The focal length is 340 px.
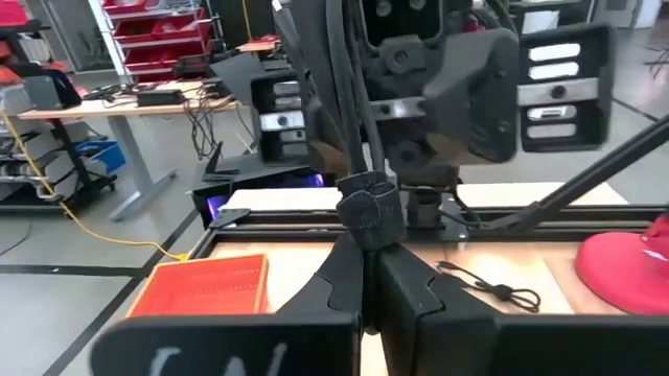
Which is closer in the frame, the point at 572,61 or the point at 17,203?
the point at 572,61

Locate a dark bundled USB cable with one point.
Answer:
[511, 294]

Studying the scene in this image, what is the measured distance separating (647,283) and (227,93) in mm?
1927

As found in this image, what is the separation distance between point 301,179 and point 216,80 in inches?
43.88

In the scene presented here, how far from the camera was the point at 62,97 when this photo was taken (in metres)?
1.99

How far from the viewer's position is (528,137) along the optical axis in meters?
0.17

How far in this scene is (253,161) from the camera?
1328 millimetres

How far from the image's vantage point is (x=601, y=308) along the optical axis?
414 mm

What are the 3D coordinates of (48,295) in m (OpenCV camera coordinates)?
(-1.542, 0.556, 1.787)

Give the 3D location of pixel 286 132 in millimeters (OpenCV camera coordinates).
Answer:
(-30, -35, 200)

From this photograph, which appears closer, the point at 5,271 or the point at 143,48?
the point at 5,271

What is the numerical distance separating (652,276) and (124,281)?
213.2 cm

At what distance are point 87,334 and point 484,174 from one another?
257.0 centimetres

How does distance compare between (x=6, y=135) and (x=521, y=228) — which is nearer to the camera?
(x=521, y=228)

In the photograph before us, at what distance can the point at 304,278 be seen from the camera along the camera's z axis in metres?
0.52

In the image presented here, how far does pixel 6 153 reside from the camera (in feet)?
7.24

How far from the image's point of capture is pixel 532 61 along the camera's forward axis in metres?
0.16

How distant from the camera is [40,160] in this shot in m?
2.24
